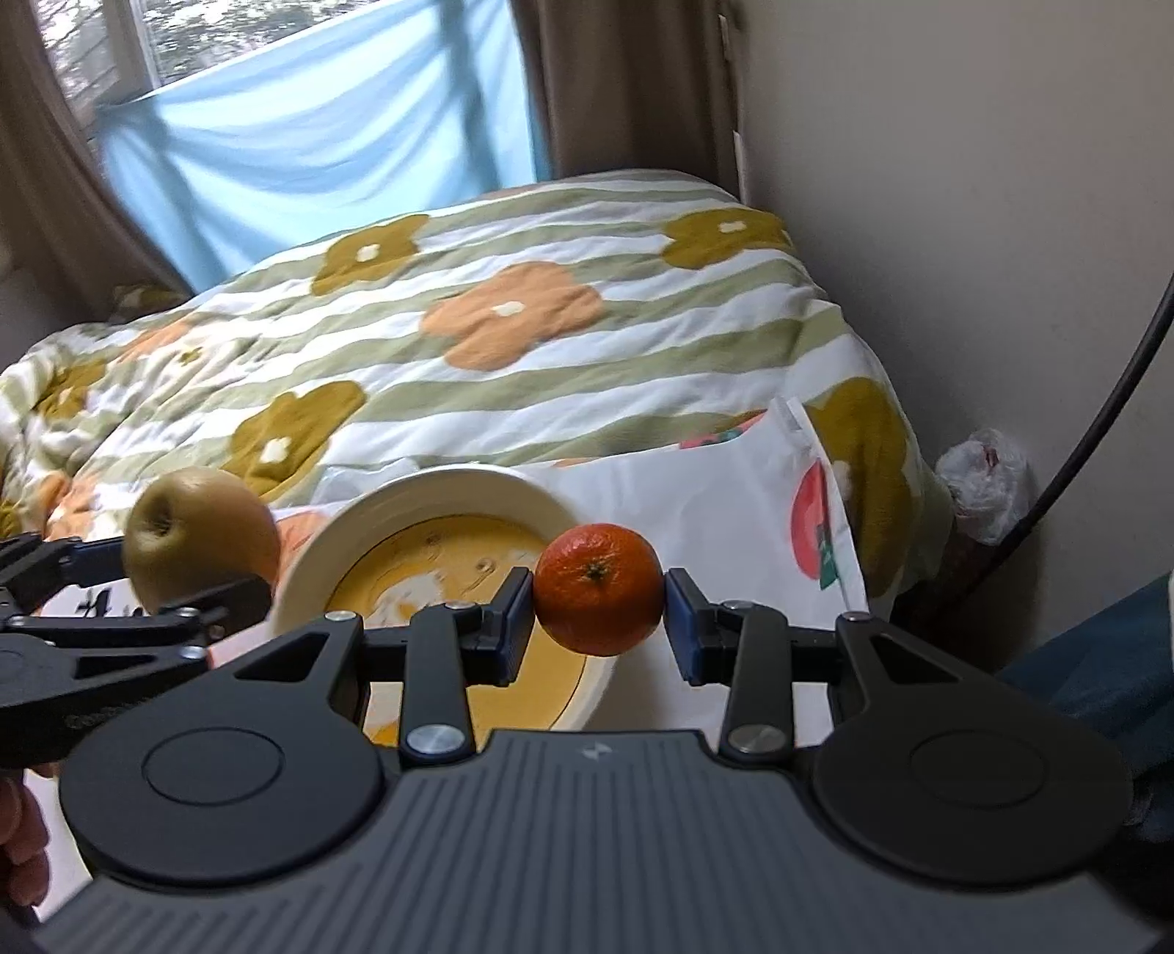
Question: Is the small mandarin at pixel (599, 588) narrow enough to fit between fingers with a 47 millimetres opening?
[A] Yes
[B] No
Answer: A

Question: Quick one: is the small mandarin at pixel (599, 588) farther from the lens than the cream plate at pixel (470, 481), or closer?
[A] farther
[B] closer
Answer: B

